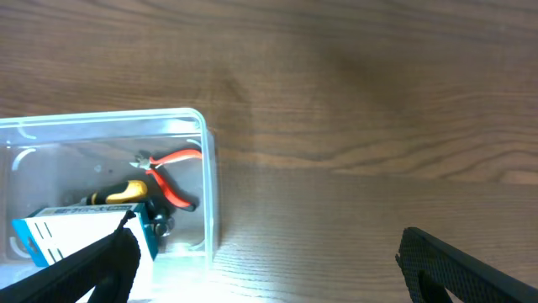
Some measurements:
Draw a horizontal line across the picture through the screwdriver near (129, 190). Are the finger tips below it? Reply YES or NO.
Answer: YES
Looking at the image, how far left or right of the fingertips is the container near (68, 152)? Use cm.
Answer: left by 27.8
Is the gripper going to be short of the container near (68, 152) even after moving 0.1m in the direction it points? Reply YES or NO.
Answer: YES
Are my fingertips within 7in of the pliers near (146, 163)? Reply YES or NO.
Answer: NO
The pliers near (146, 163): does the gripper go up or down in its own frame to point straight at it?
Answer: down
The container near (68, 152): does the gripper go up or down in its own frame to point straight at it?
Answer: down
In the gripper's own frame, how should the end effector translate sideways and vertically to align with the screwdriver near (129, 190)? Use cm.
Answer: left by 17.0; down by 11.3
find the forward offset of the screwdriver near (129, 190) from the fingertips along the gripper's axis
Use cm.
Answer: 21.1
